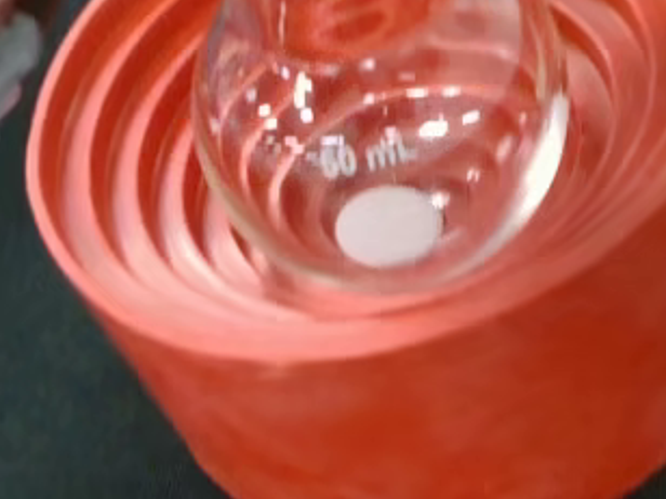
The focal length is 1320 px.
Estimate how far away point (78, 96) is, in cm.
18.6
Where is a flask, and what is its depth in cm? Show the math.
Position in the image: (379, 106)
Edges: (193, 101), (567, 101)
Apparent size = 567 − 193 = 374 px
Physical size ≈ 4.8 cm
Distance = focal length × physical size ÷ apparent size = 1320 × 4.8 ÷ 374 = 16.9 cm
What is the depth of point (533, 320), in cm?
14.4
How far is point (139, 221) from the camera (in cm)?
17.7
